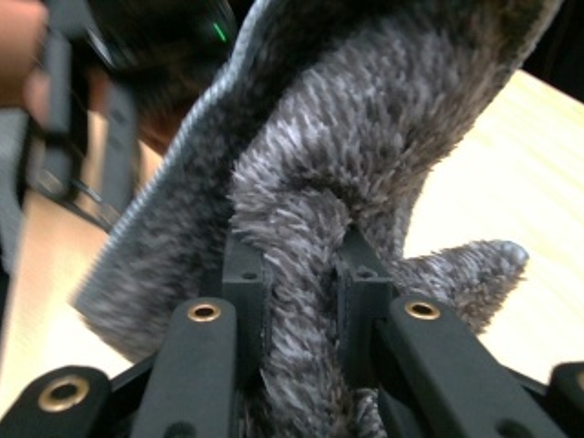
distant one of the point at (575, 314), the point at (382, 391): The point at (575, 314)
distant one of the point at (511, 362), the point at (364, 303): The point at (511, 362)
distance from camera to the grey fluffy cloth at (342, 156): 8 cm
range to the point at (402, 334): 7 cm
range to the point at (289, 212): 9 cm
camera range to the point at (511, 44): 8 cm
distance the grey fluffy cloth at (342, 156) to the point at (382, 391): 5 cm
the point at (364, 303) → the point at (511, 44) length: 6 cm
